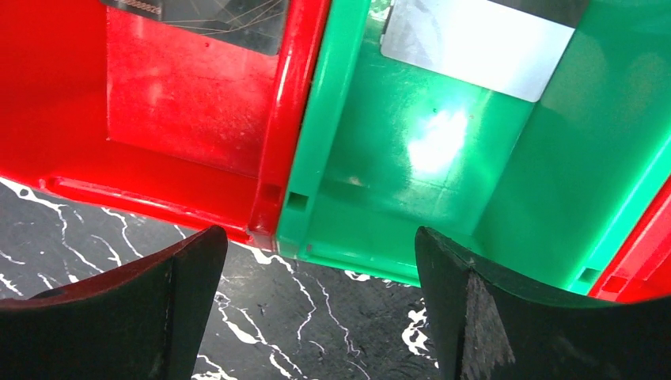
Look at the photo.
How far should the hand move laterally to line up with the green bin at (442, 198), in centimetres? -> Probably 7.0 centimetres right.
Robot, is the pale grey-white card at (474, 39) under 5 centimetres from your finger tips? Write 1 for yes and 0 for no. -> 0
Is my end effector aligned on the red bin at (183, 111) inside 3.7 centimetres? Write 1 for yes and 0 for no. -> 0
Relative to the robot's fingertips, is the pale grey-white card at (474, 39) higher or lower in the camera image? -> The pale grey-white card at (474, 39) is higher in the camera image.
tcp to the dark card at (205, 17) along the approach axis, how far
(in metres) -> Close to 0.092 metres.
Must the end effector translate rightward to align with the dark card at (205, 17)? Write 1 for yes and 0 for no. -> 0
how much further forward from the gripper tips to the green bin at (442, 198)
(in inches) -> 1.7 inches along the approach axis.
